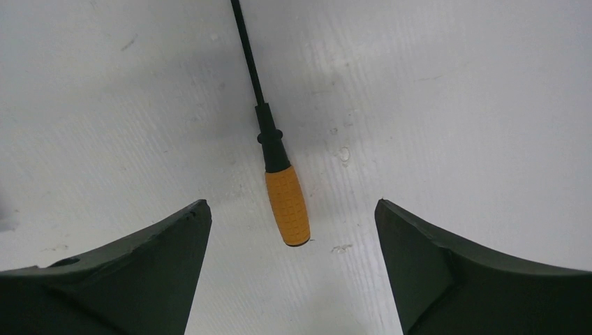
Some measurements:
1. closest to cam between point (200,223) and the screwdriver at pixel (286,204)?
Point (200,223).
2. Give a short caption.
Slim orange-handled tool below an open gripper
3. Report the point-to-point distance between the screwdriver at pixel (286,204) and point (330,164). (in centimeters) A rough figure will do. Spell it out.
Four centimetres.
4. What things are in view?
A thin tool with a handle, two gripper fingers, a flat surface
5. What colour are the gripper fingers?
The gripper fingers are black.
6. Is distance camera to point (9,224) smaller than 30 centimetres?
Yes.
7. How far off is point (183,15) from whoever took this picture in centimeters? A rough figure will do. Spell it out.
Seventeen centimetres.
